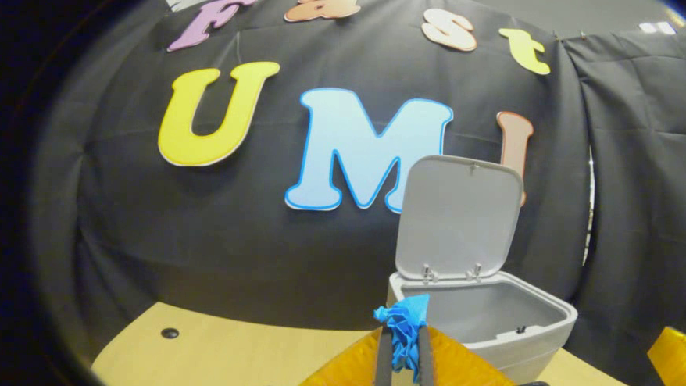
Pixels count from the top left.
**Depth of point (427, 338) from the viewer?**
By my estimate, point (427, 338) is 9.5 cm from the camera.

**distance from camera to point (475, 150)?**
Measured from the camera, point (475, 150) is 62.9 cm away.

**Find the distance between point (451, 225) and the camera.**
The distance between the lens and point (451, 225) is 35.0 cm.

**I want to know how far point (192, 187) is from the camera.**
Point (192, 187) sits 56.0 cm from the camera.

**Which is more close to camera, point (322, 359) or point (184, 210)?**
Checking point (322, 359) against point (184, 210), the one with less depth is point (322, 359).

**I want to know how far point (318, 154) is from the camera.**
Point (318, 154) has a depth from the camera of 58.5 cm.

